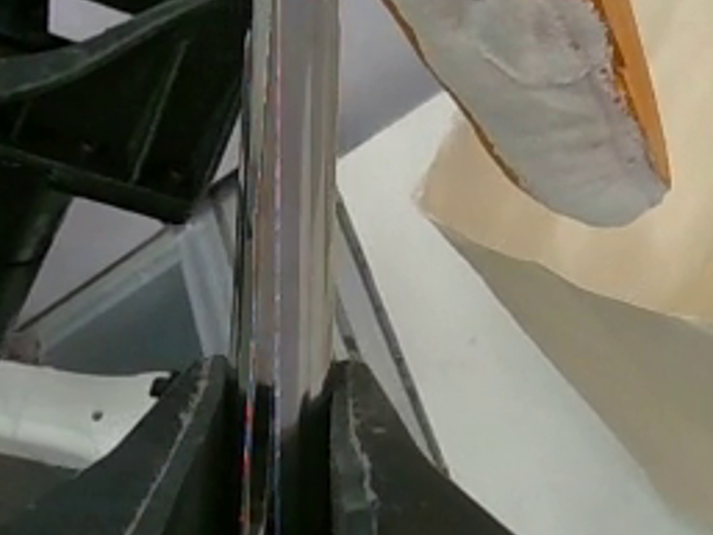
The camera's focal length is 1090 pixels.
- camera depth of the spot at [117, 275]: 926 millimeters
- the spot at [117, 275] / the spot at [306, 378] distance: 826 millimeters
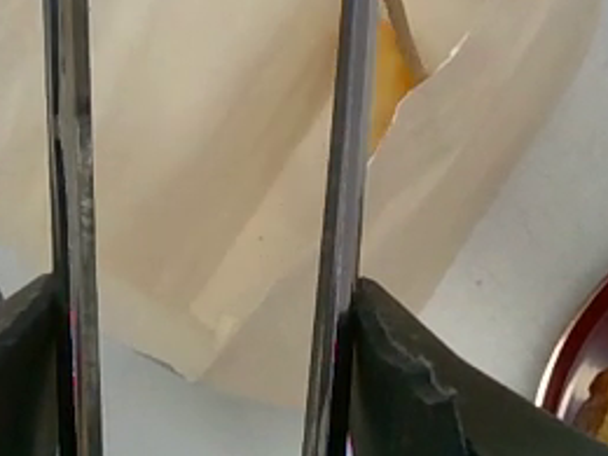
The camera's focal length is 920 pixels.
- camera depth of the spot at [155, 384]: 545 millimeters
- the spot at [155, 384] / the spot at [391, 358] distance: 454 millimeters
